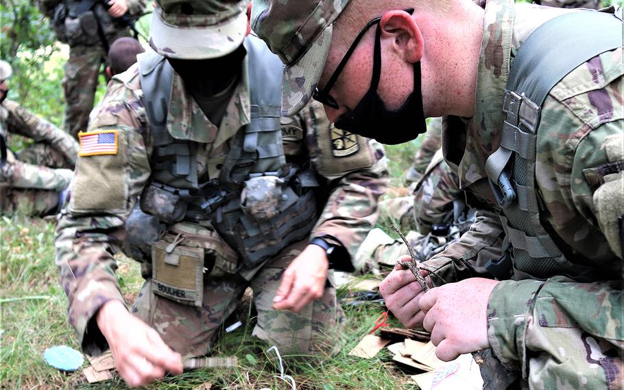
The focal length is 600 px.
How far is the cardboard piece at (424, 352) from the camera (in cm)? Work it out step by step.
Edges: (405, 339), (444, 363)
True span ~ 22.5 cm
Span in pixels = sqrt((444 - 405)**2 + (363 - 339)**2) = 46 px
Depth = focal length * true span / span in pixels = 600 * 22.5 / 46 = 293.5 cm
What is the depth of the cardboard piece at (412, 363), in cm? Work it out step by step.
Edges: (392, 356), (431, 371)
True span ~ 20.5 cm
Span in pixels = sqrt((431 - 392)**2 + (371 - 356)**2) = 42 px
Depth = focal length * true span / span in pixels = 600 * 20.5 / 42 = 292.9 cm
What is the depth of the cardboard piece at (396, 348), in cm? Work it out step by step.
Edges: (387, 349), (404, 346)
True span ~ 9.2 cm
Span in pixels = sqrt((404 - 387)**2 + (349 - 346)**2) = 17 px
Depth = focal length * true span / span in pixels = 600 * 9.2 / 17 = 324.7 cm
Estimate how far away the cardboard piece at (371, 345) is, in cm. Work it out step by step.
Edges: (348, 354), (389, 340)
True span ~ 22.8 cm
Span in pixels = sqrt((389 - 348)**2 + (354 - 340)**2) = 43 px
Depth = focal length * true span / span in pixels = 600 * 22.8 / 43 = 318.1 cm
